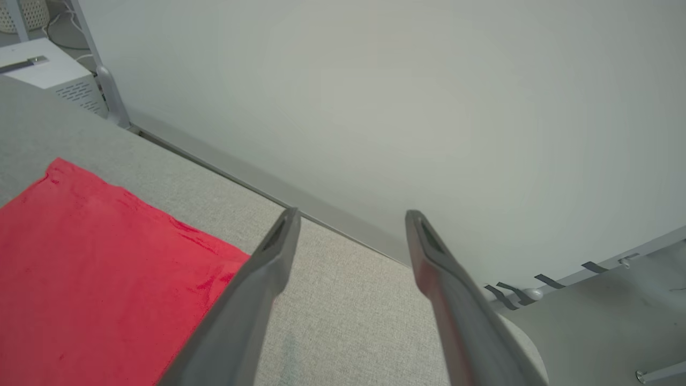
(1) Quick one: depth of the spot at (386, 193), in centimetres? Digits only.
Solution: 55.2
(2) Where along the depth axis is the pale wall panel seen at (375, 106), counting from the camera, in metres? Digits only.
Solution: 0.427
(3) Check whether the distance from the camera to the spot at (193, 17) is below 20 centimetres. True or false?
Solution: False.
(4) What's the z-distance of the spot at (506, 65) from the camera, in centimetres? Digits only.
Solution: 32.2
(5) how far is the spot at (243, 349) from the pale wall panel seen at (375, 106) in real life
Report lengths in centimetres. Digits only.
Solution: 41.4
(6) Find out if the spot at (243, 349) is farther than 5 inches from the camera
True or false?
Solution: False.
